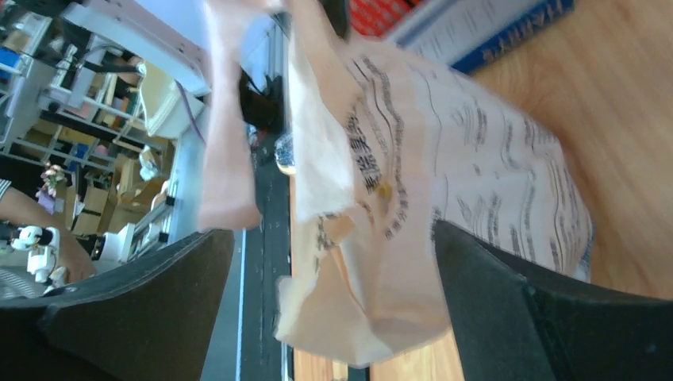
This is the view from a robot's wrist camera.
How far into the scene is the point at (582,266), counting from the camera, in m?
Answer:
0.214 m.
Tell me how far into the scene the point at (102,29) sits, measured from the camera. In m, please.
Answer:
0.441 m.
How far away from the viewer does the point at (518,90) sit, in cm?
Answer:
32.5 cm.
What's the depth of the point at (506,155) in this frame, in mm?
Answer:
210 mm.
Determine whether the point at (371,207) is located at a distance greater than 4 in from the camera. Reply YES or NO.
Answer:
YES.
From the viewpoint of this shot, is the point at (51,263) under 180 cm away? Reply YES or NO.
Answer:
YES.
